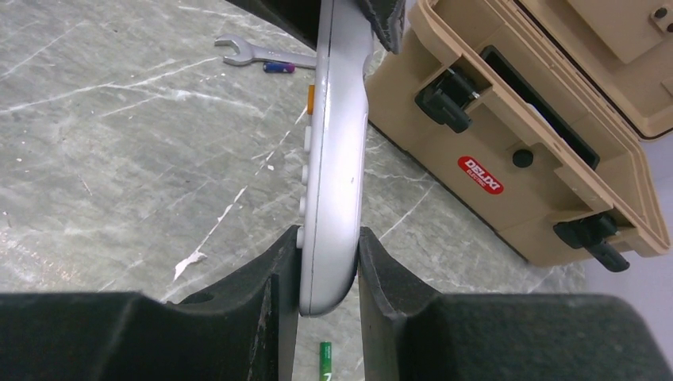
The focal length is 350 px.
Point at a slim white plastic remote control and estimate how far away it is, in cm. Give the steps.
Pixel: (330, 204)
Endpoints: (310, 156), (364, 160)
Size in the image = √((364 - 310)² + (160 - 156)²) = 54 px
Actual size ≈ 1.8 cm
Distance = focal length · actual size / size in the image = 350 · 1.8 / 54 = 11.7 cm
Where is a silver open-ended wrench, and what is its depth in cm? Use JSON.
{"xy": [251, 53], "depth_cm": 43.2}
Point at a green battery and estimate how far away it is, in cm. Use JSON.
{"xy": [325, 345], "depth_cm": 32.5}
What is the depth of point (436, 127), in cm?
45.2
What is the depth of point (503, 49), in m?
0.541
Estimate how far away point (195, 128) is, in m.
0.357
